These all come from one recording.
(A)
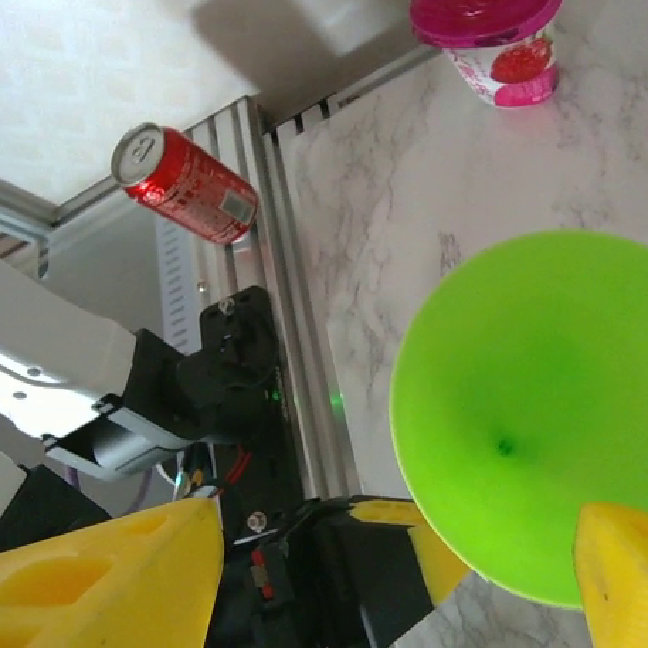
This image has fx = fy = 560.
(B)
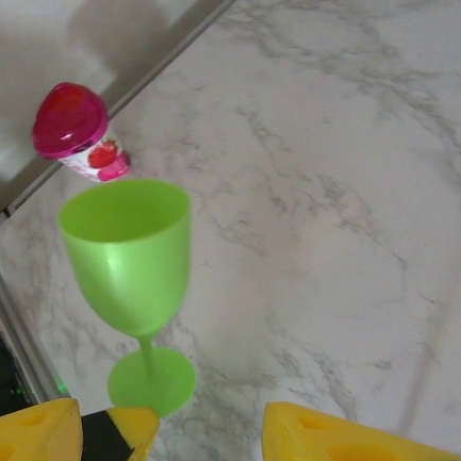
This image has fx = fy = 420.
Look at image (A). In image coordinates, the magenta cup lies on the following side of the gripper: right.
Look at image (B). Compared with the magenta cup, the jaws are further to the right in the image.
